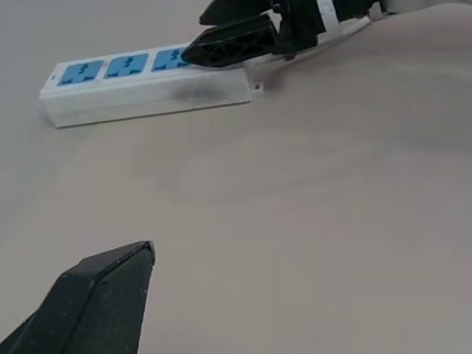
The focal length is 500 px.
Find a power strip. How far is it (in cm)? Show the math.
Location: (144, 83)
Endpoints: (39, 96), (246, 69)
Apparent size = √((246 − 39)² + (96 − 69)²) = 209 px
Physical size ≈ 17.3 cm
Distance from the camera = focal length × physical size ÷ apparent size = 500 × 17.3 ÷ 209 = 41.4 cm
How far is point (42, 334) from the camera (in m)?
0.07
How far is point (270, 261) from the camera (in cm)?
28.7
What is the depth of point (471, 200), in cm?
29.2
